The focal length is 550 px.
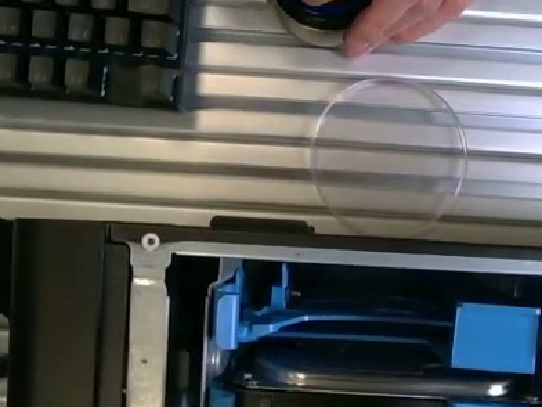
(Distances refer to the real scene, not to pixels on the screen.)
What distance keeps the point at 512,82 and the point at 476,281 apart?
0.187 metres

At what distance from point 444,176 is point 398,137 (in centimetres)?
3.6

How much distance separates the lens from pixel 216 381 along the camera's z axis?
0.172 metres

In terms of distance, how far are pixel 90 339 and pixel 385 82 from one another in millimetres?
237

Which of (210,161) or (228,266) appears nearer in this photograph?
(228,266)

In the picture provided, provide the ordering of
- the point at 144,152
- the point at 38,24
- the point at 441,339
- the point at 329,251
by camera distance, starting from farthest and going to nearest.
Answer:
the point at 144,152 > the point at 38,24 > the point at 441,339 > the point at 329,251

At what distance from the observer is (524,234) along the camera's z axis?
315 mm

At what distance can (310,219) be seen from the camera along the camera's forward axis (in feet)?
1.074

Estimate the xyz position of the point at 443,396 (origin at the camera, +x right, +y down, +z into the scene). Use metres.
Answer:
(0.055, 0.061, 0.164)

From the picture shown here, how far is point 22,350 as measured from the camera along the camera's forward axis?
0.521 ft

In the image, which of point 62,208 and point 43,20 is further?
point 62,208

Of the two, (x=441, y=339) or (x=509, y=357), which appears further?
(x=441, y=339)

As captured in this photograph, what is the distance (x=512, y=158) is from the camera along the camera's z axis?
31.8cm

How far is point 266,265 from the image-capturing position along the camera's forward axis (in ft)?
0.661

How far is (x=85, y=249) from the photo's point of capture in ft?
0.514

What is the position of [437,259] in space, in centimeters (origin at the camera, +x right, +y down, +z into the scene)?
(4.7, 1.6, 14.8)

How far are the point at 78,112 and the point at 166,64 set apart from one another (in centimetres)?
6.8

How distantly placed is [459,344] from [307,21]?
21.2 centimetres

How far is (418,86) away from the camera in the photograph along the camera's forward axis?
1.068 ft

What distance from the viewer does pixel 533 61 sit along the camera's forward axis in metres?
0.321

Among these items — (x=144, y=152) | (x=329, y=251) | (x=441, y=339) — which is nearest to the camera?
(x=329, y=251)

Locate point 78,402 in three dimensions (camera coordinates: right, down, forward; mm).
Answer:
(-54, 56, 154)

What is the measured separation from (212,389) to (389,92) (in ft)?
0.725
